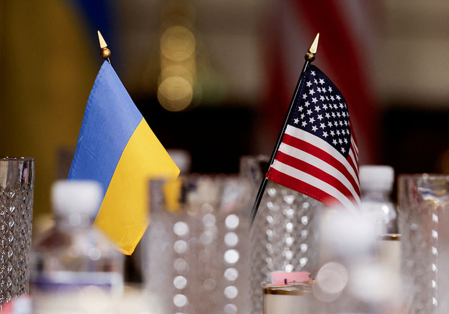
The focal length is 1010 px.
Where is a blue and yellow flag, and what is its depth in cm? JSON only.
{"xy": [119, 158], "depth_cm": 83.6}
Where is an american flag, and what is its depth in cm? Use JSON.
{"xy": [319, 145], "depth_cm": 83.2}
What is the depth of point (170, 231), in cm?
66.1
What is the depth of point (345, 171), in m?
0.827
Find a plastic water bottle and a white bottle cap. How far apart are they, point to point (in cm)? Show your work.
Plastic water bottle: at (384, 228), depth ≈ 80.4 cm
White bottle cap: at (76, 197), depth ≈ 66.7 cm
Gap across the image ≈ 22.7 cm
Depth gap = 80.4 − 66.7 = 13.7 cm
Distance = √(gap across the image² + depth gap²) = √(22.7² + 13.7²) = 26.5 cm
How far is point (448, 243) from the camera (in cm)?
69.6
